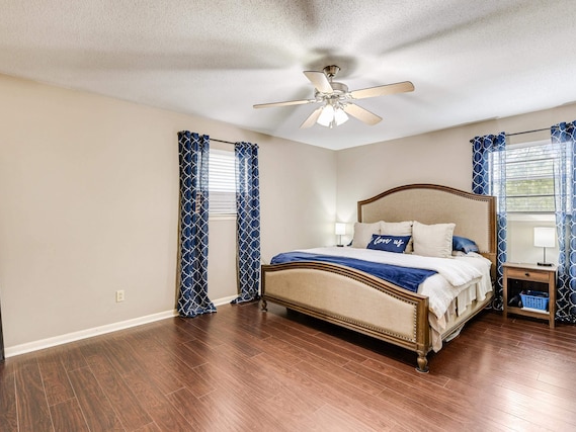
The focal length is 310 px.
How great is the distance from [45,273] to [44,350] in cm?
68

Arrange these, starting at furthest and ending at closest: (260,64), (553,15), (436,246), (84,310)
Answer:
(436,246) > (84,310) > (260,64) > (553,15)

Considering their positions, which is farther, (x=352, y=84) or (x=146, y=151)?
(x=146, y=151)

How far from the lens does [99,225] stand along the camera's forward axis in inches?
125

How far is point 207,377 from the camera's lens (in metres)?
2.32

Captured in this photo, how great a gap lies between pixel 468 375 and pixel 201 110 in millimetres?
3630

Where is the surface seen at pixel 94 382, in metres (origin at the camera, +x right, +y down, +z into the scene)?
(-1.39, 1.20, 2.26)

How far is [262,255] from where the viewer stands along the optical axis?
4.65 m

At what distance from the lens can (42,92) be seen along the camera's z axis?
9.35ft

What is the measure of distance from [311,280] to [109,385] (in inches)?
75.9

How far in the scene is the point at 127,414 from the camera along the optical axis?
6.24 feet

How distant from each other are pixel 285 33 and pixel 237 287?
323 centimetres

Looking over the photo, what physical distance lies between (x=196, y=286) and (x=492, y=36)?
3658mm

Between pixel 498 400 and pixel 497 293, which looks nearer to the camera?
pixel 498 400

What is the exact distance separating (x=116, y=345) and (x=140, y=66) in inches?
97.1

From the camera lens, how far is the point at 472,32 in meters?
2.07

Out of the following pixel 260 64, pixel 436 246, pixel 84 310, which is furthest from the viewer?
pixel 436 246

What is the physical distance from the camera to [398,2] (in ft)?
5.82

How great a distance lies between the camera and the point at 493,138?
3887 mm

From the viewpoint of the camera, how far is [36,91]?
2828 mm

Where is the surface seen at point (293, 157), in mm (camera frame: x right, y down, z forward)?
(83, -947, 5031)

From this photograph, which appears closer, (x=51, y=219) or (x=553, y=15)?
(x=553, y=15)

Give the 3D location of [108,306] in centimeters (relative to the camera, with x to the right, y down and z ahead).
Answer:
(-185, 93, 323)
